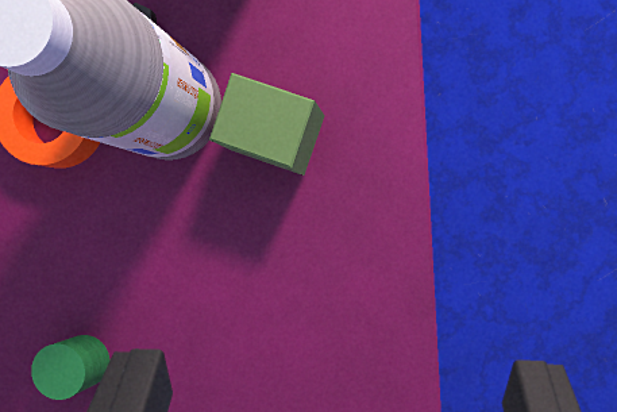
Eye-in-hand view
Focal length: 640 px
Input: Relative to the gripper, is the roll of tape at (x=27, y=139) on the left? Format: JSON
Output: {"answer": true}
Input: How close are the fingertips to the block at (x=267, y=123), distance-wise (cm)? Format: JSON
Output: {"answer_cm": 19.4}
Input: Looking at the gripper, is the cylinder at (x=69, y=366) off to its left or its right? Format: JSON
Output: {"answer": "left"}
Input: Verify: TCP axis passes within 3 centimetres of pixel (x=257, y=16). Format: JSON
Output: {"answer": false}
Input: Give the along-axis distance from the fingertip plane to the cylinder at (x=69, y=366). [cm] Format: JSON
Output: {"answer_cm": 12.9}
